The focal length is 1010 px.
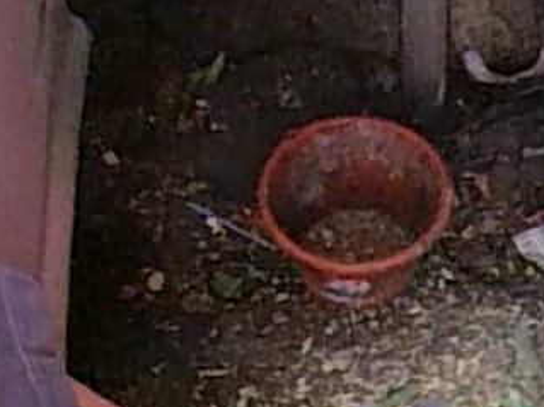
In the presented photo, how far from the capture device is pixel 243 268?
1572mm

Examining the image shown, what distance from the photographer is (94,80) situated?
1.637m

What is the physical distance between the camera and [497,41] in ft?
5.343

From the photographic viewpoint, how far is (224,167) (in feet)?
5.503

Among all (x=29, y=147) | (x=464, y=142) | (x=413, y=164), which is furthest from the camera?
(x=464, y=142)

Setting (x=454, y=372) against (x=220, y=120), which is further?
(x=220, y=120)

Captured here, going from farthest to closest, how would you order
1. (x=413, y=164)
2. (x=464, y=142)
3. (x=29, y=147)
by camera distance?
(x=464, y=142), (x=413, y=164), (x=29, y=147)

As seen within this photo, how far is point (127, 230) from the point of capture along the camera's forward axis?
5.317 ft

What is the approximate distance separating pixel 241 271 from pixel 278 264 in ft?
0.196

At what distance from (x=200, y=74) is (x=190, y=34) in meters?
0.064

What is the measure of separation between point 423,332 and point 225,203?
386mm

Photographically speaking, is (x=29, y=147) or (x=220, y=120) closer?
(x=29, y=147)

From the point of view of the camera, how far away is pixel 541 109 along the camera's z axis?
5.179 feet

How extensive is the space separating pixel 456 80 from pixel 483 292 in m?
0.378

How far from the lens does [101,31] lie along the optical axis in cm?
162.0

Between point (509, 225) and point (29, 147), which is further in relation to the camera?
point (509, 225)

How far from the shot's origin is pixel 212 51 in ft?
5.493

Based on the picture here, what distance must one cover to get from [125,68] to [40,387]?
1377mm

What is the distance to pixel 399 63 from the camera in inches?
65.54

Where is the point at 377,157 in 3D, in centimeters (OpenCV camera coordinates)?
(15.4, -6.8, 147.9)

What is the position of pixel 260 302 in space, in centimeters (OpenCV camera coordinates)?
(-1.8, 15.0, 154.3)

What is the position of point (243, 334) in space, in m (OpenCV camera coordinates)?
(-0.043, 0.196, 1.518)

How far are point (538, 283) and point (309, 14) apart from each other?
0.559 metres
